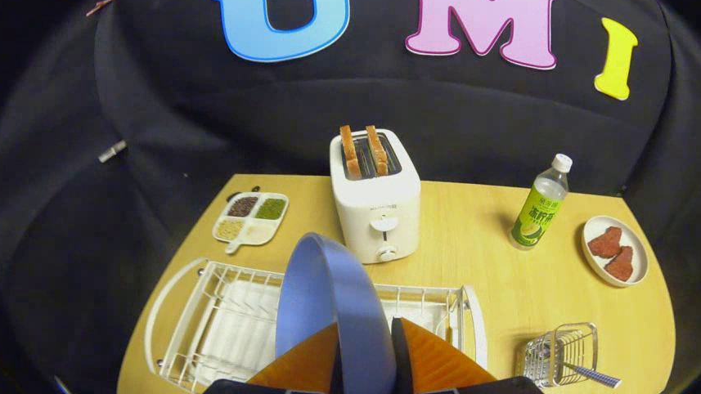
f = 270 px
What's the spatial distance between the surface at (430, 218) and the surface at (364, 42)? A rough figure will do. approx. 17 inches
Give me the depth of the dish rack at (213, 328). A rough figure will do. approx. 14 inches
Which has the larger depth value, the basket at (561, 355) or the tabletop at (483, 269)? the tabletop
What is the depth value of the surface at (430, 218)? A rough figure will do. approx. 20 inches
